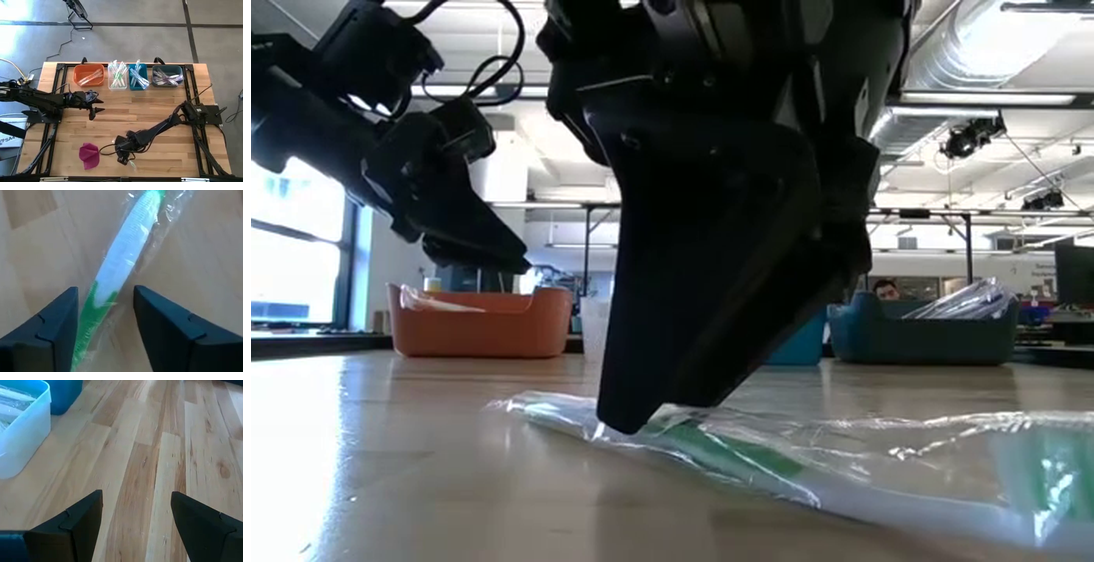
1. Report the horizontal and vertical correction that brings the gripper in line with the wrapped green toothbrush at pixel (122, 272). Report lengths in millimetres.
2 millimetres right; 19 millimetres up
